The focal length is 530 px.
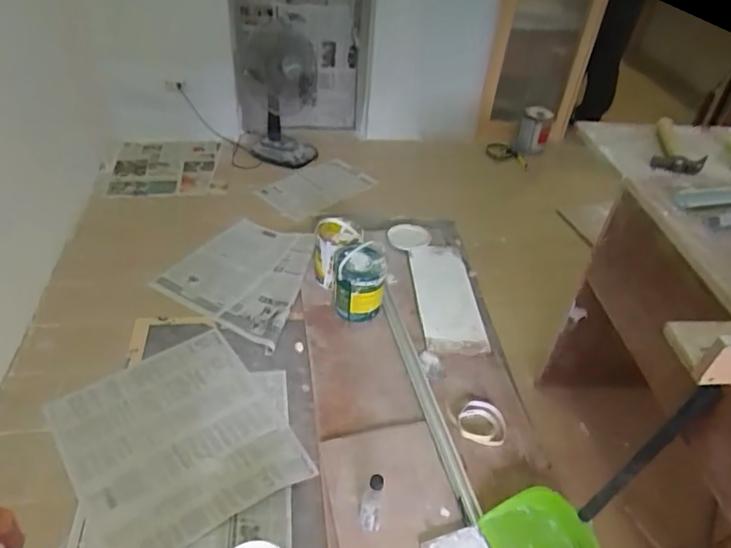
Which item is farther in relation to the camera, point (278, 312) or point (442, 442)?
point (278, 312)

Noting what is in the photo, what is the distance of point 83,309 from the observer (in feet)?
6.37

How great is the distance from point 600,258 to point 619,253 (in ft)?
0.25

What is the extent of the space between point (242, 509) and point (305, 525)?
171 mm

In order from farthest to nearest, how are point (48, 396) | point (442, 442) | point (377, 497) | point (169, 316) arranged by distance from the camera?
point (169, 316), point (48, 396), point (442, 442), point (377, 497)

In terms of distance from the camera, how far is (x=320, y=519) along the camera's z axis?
1358 mm

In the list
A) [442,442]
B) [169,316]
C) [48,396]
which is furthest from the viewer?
[169,316]

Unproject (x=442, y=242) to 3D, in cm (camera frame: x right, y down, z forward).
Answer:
(33.2, -13.4, 227.5)

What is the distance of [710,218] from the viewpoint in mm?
1119

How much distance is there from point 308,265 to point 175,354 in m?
0.61

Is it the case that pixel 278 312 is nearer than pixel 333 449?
No

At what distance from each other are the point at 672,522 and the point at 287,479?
101.9 cm

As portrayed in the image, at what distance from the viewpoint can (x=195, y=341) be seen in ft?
5.99

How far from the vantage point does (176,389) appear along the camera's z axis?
170.4 centimetres

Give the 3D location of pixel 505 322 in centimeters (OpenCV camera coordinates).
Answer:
(57.3, 19.7, 217.6)

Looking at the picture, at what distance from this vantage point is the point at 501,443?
1555 millimetres

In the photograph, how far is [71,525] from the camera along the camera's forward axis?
1.35 meters

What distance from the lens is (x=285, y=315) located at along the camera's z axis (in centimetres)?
189.9

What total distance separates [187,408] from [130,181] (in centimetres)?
147.0

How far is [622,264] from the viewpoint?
1.36 meters

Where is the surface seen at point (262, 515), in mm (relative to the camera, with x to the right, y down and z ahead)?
(-264, 621, 1364)

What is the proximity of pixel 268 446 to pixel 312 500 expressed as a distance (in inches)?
9.20

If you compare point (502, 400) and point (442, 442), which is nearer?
point (442, 442)
